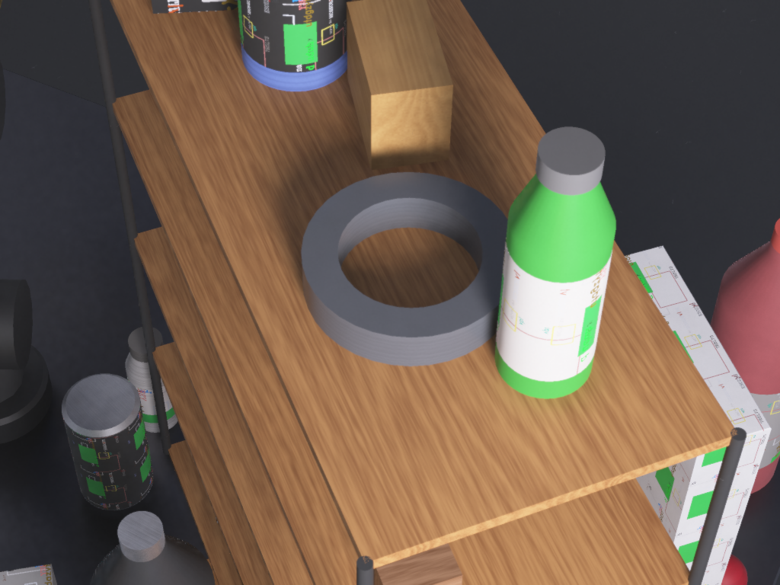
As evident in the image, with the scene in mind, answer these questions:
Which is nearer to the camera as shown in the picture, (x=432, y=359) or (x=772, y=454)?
(x=432, y=359)

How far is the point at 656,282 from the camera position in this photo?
1.291 metres

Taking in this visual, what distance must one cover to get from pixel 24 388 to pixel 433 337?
77.5 centimetres

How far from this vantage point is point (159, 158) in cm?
115.8

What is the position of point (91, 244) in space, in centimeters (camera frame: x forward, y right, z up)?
(169.4, -29.9, 4.8)

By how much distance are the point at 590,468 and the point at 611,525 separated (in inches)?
6.24

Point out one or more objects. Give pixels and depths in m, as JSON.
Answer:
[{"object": "can", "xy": [108, 441], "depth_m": 1.411}, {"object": "block", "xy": [398, 82], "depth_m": 0.916}]

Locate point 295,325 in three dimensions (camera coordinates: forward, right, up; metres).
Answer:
(0.883, -0.049, -0.017)

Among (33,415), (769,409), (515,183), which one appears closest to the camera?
(515,183)

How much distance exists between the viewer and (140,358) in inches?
58.04

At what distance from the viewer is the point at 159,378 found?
144.7cm

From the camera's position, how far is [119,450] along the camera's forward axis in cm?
142.6

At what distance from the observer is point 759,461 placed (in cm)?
124.0

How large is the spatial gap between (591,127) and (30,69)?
0.969 m

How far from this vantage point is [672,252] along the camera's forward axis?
8.774 feet

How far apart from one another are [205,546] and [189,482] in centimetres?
6.8

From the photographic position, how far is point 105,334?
1.622 meters

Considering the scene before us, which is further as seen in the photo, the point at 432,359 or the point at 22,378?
the point at 22,378
